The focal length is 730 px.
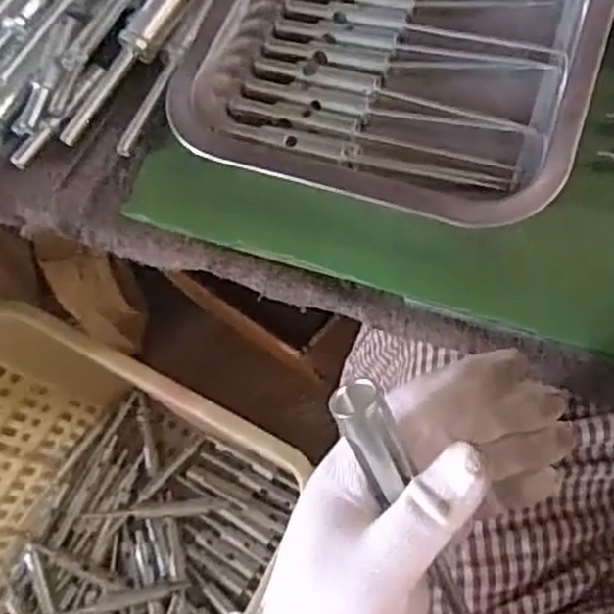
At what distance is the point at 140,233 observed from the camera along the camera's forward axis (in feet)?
1.21

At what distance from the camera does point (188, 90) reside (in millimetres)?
348

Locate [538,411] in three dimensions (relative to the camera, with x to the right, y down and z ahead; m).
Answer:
(0.086, 0.038, 0.264)

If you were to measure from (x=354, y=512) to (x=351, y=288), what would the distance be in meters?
0.11

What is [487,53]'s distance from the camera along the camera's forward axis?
1.193ft

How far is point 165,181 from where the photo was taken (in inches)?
14.72

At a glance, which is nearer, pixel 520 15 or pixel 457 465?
pixel 457 465

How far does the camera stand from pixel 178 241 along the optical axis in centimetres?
36.2

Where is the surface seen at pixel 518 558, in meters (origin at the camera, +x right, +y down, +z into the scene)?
(0.117, 0.137, 0.398)

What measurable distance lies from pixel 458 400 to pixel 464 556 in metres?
0.17

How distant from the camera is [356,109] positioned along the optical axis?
1.159 ft

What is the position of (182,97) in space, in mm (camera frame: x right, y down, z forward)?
(-55, -97, 345)

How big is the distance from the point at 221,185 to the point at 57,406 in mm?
586

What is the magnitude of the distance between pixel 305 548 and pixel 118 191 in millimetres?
203

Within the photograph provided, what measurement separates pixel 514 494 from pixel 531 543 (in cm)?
13.5

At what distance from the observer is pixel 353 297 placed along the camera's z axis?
33.9 cm

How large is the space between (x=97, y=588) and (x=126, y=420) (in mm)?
189

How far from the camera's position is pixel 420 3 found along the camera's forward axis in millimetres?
380

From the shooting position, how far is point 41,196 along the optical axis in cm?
38.5
